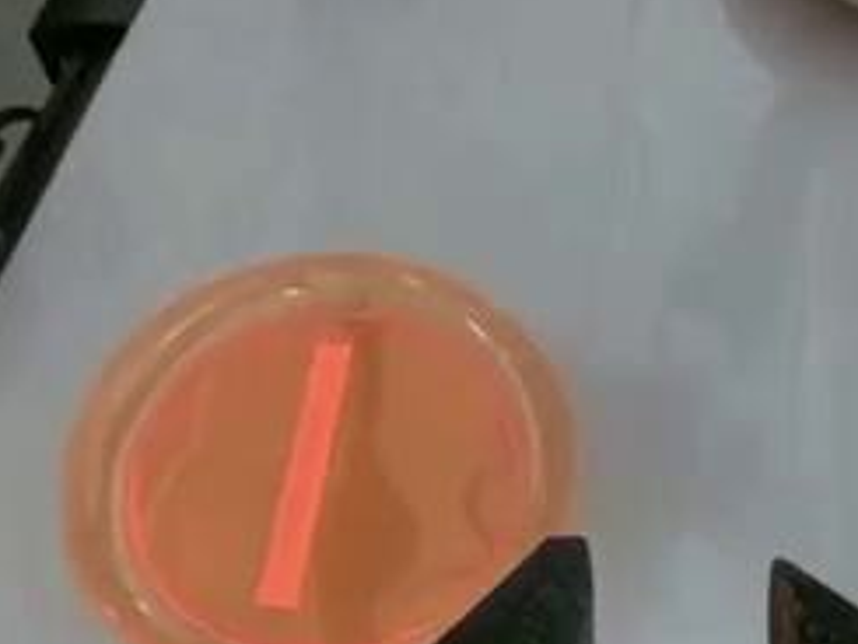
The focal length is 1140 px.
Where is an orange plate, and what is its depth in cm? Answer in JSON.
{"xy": [320, 477], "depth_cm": 35.6}
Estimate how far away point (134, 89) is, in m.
0.460
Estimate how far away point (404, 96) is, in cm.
46.4
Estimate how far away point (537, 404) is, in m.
0.371
